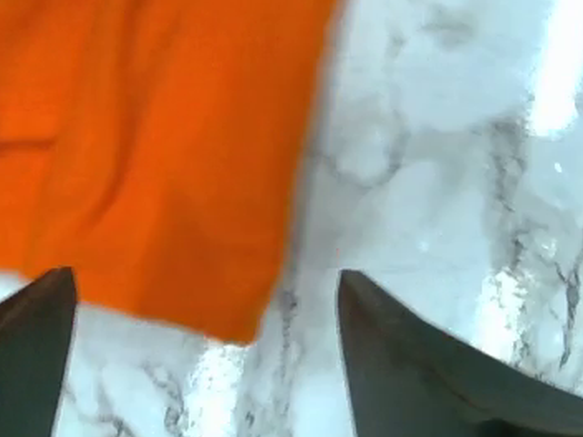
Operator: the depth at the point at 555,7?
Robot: about 22.8 centimeters
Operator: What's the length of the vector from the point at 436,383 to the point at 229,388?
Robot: about 16.6 centimeters
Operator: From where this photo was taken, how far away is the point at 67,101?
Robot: about 22.9 centimeters
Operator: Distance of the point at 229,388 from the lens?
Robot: about 24.1 centimeters
